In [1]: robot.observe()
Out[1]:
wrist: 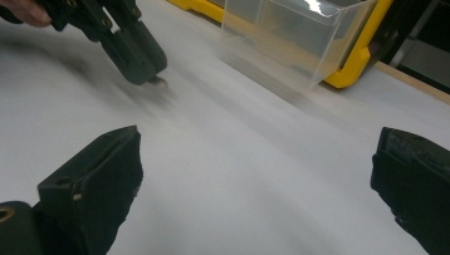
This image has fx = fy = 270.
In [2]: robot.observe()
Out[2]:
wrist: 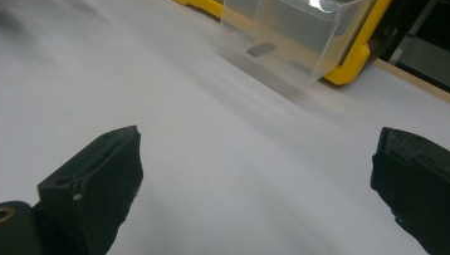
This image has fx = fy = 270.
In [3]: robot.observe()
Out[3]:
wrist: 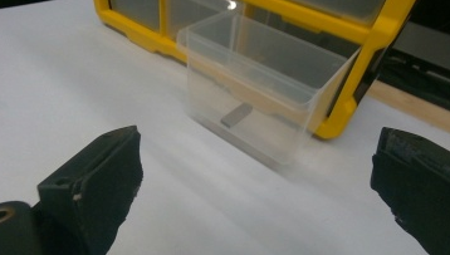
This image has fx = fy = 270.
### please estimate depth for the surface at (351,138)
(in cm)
~29.7 centimeters.

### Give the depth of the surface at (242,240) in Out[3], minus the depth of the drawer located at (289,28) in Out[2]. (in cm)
-3.7 centimeters.

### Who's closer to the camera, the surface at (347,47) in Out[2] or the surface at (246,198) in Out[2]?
The surface at (246,198) in Out[2].

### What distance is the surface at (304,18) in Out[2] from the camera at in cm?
~22.3 centimeters.

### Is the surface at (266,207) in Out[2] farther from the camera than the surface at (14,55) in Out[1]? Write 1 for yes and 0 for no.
0

